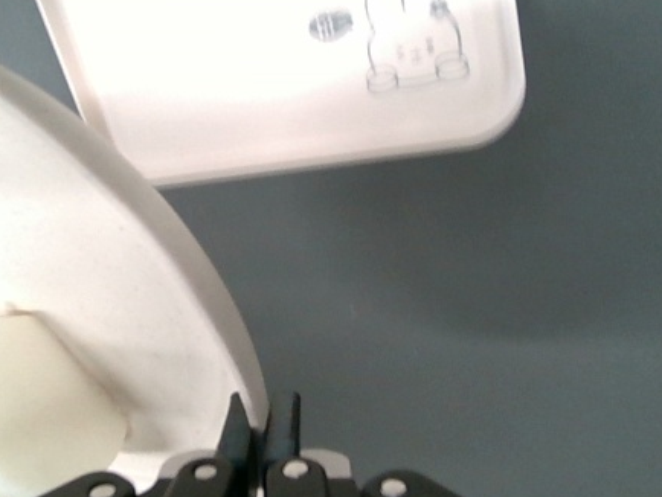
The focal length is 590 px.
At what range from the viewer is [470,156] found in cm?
34.7

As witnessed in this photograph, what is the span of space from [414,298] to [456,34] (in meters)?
0.17

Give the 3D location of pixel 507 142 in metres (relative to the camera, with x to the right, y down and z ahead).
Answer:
(0.098, -0.060, 0.337)

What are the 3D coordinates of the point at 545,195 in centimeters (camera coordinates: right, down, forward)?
(12.2, -3.0, 34.4)

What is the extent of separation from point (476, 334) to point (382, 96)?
17.0cm

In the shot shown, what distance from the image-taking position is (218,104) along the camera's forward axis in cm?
38.0

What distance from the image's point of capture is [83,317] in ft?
0.55

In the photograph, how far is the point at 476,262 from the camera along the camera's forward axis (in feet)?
1.24

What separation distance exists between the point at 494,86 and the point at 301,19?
0.12m

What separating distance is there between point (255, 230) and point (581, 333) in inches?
8.79

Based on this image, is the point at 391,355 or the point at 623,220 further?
the point at 391,355

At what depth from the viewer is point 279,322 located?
453 mm

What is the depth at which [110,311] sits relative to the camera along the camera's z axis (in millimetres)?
162

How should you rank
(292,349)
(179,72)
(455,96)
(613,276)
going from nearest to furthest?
(455,96) → (613,276) → (179,72) → (292,349)

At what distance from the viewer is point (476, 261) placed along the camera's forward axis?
37.6cm

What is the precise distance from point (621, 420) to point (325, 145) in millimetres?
261

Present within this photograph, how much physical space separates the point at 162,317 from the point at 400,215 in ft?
0.80

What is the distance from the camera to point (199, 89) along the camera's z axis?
14.91 inches

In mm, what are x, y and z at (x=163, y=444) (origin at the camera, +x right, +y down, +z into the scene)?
(-53, 62, 186)

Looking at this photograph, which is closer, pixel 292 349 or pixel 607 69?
pixel 607 69

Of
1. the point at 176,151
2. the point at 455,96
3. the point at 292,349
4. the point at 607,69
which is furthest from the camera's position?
the point at 292,349

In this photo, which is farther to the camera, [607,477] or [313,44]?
[607,477]

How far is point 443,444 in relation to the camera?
0.46 meters
